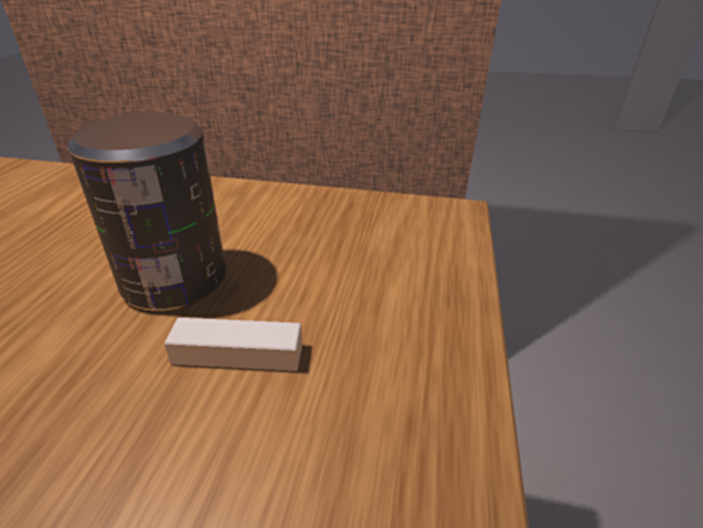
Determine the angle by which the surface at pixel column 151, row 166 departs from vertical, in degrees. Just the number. 0
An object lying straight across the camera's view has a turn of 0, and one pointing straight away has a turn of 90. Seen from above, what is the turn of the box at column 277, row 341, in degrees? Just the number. 2
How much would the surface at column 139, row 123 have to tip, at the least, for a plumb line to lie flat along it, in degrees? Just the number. 90
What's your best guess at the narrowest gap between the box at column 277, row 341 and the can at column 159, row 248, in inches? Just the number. 1.0
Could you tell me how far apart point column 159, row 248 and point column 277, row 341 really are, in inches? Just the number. 3.6
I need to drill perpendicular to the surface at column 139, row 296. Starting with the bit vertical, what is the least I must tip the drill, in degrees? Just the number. 90
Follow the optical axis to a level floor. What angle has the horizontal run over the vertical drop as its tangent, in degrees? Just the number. 55
